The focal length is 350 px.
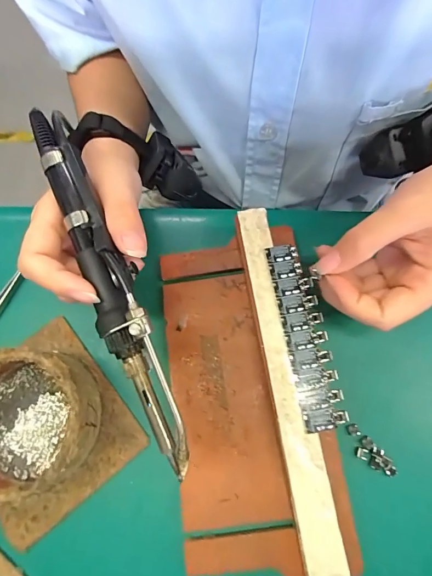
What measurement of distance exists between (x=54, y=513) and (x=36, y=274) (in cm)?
15.3

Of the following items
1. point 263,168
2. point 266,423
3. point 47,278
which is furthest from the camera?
point 263,168

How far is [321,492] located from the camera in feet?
0.59

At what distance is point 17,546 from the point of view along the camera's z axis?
8.38 inches

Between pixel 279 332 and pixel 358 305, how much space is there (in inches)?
1.86

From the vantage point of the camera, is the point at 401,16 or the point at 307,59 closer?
the point at 401,16

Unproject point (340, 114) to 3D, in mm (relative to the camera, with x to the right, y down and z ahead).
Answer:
(81, -112, 226)

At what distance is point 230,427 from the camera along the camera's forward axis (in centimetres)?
22.2

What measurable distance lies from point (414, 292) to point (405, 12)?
14.6 cm

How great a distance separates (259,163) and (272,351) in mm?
159

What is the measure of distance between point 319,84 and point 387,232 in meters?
0.10

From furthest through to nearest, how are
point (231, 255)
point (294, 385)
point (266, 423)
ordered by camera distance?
point (231, 255), point (266, 423), point (294, 385)

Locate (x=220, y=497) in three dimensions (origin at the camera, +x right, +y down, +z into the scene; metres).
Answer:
(0.003, 0.127, 0.212)

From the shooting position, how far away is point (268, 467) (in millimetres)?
214

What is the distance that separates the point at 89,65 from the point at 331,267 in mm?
271

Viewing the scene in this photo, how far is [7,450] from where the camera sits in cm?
22.7

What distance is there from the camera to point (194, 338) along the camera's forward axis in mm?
240

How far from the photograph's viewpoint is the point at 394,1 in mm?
181

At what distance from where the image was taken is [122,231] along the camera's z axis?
185 millimetres

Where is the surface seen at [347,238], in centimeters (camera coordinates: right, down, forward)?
(7.6, -2.9, 20.2)

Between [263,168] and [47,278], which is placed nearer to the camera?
[47,278]

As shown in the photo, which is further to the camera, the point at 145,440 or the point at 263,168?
the point at 263,168

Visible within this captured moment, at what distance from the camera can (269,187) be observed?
0.30m
